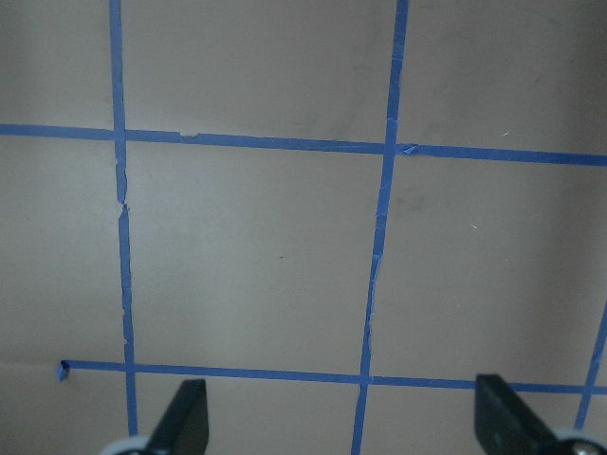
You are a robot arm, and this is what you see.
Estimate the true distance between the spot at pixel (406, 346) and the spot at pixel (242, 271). Approx. 182 mm.
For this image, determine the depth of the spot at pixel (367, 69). Approx. 379 mm.
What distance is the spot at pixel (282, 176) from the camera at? Approx. 403 mm.
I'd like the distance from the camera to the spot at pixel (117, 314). Approx. 438 mm.
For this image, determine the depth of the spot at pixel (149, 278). Approx. 428 mm.
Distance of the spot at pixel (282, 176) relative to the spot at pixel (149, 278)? Approx. 164 mm.
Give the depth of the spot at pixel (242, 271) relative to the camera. Approx. 426 mm.
